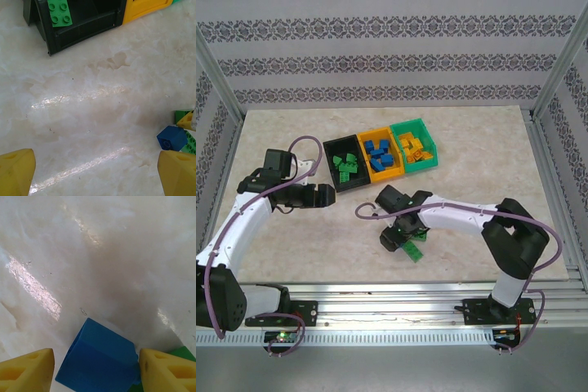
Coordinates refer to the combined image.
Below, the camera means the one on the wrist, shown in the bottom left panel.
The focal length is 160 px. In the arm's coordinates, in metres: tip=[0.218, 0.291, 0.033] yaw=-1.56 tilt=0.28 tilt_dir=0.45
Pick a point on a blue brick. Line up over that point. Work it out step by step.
Blue brick: pixel (99, 361)
Spot straight below the gripper: (96, 356)
Offset right in the picture ≈ 0.002 m
Offset up in the picture ≈ 0.003 m
Picture right, in the arm's axes = (cos(yaw), sin(yaw)) = (cos(-1.56), sin(-1.56)) = (0.011, -1.000)
Picture up, in the arm's axes = (-sin(yaw), cos(yaw)) = (1.000, 0.011)
Move = offset right × picture right + offset up × picture up = 0.002 × (0.011, -1.000) + 0.003 × (1.000, 0.011) = (0.003, -0.002) m
Target = tip + move = (0.218, 0.291) + (0.003, -0.002) = (0.221, 0.289) m
Distance to move = √(0.003² + (-0.002)²) = 0.004 m
Lined up to begin with (within 0.02 m)? 0.004 < 0.02, so yes
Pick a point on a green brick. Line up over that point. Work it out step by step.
Green brick: pixel (185, 353)
Spot straight below the gripper: (96, 356)
Offset right in the picture ≈ 0.056 m
Offset up in the picture ≈ -0.004 m
Picture right, in the arm's axes = (cos(yaw), sin(yaw)) = (cos(-1.56), sin(-1.56)) = (0.011, -1.000)
Picture up, in the arm's axes = (-sin(yaw), cos(yaw)) = (1.000, 0.011)
Move = offset right × picture right + offset up × picture up = 0.056 × (0.011, -1.000) + (-0.004) × (1.000, 0.011) = (-0.003, -0.056) m
Target = tip + move = (0.218, 0.291) + (-0.003, -0.056) = (0.215, 0.235) m
Distance to move = √((-0.003)² + (-0.056)²) = 0.056 m
Lined up to begin with (within 0.02 m)? 0.056 ≥ 0.02, so no
